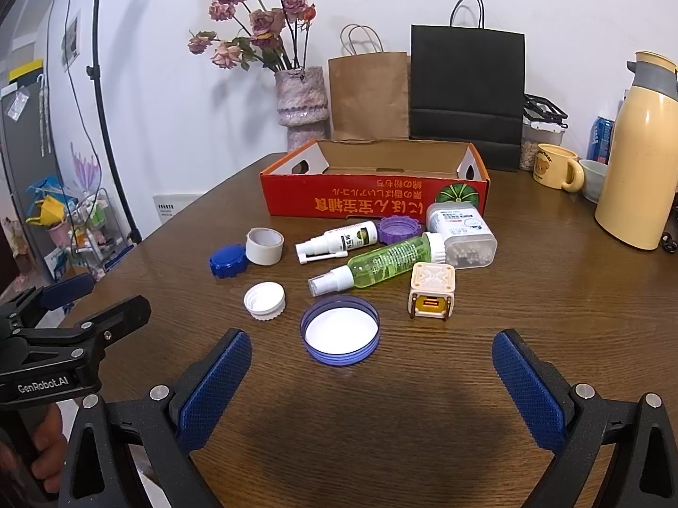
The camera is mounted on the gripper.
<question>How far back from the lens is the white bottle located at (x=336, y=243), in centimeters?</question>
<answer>33 cm.</answer>
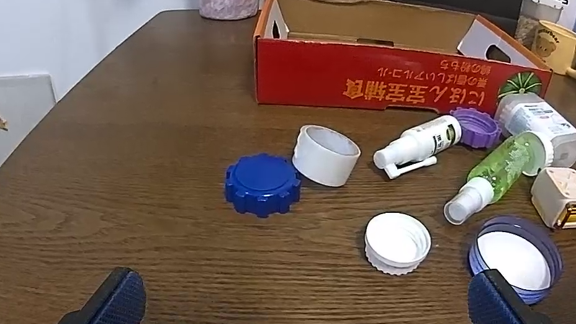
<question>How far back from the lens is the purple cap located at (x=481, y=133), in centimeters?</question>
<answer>33 cm.</answer>
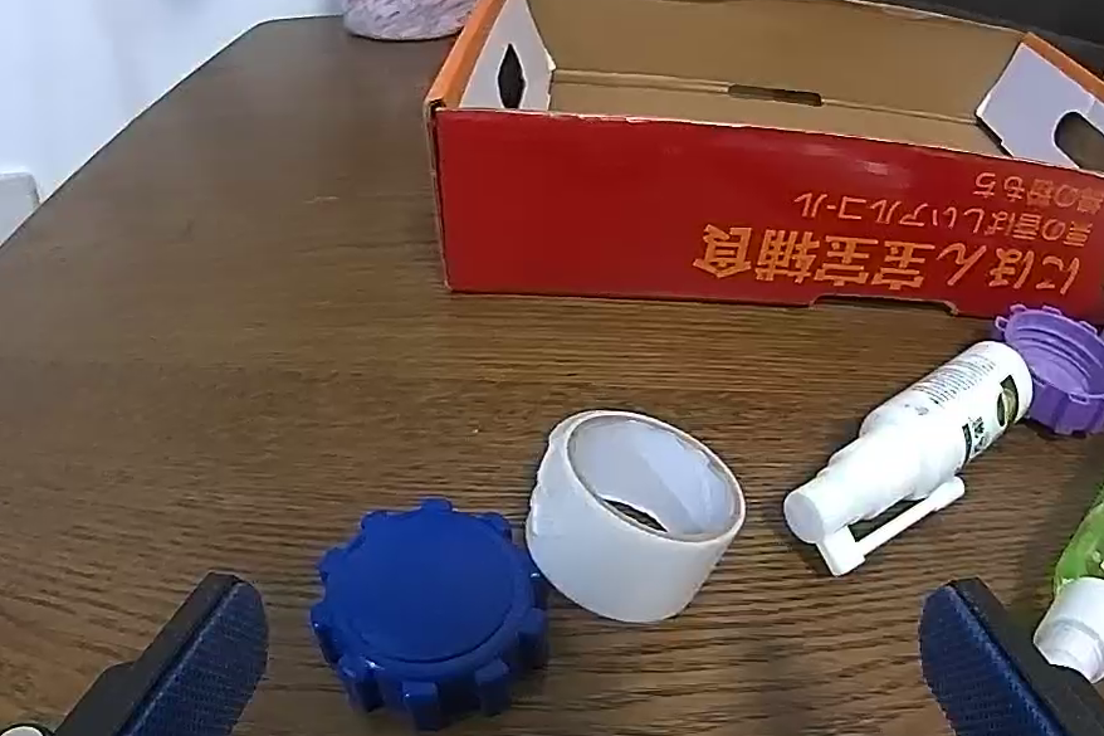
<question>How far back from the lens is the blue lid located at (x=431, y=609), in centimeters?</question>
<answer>15 cm.</answer>
